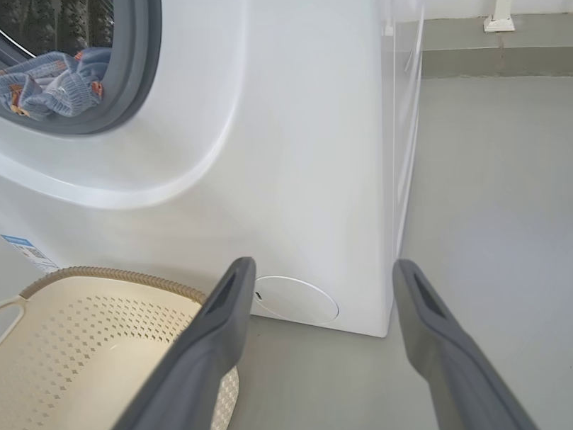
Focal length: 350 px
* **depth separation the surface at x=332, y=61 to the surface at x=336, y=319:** 23cm
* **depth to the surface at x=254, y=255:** 36cm
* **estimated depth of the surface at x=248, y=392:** 43cm
